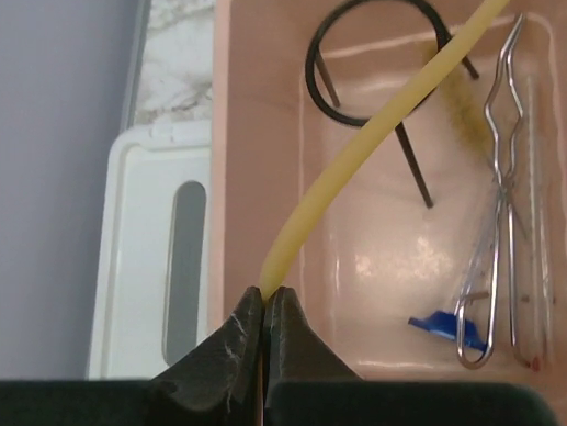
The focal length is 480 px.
further back: the spot at (180, 155) or the spot at (339, 262) = the spot at (180, 155)
the spot at (72, 150) camera range = 50.0cm
the spot at (78, 6) depth estimate = 50.5cm
the spot at (160, 228) distance from viewpoint = 45.6cm
the spot at (124, 270) distance to camera = 46.4cm
estimated 3D distance, the spot at (180, 155) to the spot at (160, 228) = 7.3cm
viewer distance to the spot at (173, 277) = 43.9cm
distance from the spot at (78, 6) to the spot at (173, 277) = 30.2cm
